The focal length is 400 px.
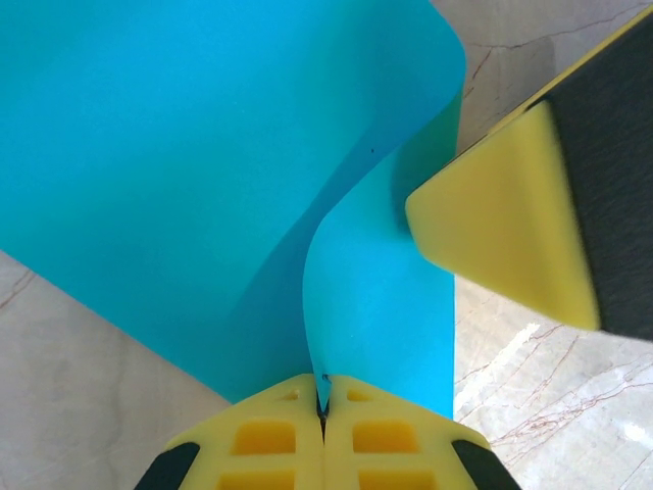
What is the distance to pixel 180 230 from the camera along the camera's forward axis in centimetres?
7.9

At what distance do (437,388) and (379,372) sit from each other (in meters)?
0.019

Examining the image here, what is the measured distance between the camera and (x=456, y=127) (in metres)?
0.099

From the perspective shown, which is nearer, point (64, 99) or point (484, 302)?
point (64, 99)

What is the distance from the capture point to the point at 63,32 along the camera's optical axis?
2.70 inches

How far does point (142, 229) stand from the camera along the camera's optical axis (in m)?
0.076

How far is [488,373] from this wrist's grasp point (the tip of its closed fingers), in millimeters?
52

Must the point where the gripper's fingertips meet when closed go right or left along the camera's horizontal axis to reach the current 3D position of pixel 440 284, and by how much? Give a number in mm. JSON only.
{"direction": "right", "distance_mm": 30}

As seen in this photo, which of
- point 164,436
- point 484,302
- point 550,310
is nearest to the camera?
point 550,310

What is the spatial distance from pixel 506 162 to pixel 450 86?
4.4cm

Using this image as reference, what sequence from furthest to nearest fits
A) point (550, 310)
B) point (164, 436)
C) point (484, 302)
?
point (484, 302), point (164, 436), point (550, 310)

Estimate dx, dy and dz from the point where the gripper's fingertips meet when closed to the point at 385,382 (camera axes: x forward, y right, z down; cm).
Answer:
(0.7, 1.5, -0.1)

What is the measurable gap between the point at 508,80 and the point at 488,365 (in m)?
0.078

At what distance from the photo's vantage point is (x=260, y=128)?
8.3cm

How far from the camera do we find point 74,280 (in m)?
0.074

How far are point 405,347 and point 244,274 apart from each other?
45mm

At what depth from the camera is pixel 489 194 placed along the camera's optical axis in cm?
6.7

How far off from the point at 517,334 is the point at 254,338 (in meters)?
0.078

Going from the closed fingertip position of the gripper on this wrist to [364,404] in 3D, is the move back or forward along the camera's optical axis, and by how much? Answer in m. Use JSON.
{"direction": "back", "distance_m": 0.018}

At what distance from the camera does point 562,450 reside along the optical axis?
0.427 ft

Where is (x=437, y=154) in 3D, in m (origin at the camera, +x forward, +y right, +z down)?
(0.098, 0.028, -0.022)

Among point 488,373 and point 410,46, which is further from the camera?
point 488,373

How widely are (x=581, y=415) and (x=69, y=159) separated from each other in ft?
0.529

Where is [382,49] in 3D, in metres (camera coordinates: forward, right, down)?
(0.090, 0.014, -0.044)

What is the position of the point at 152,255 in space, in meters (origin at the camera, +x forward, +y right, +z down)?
(0.078, -0.033, 0.002)

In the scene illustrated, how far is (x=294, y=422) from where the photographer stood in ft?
0.227

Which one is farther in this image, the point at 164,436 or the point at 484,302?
the point at 484,302
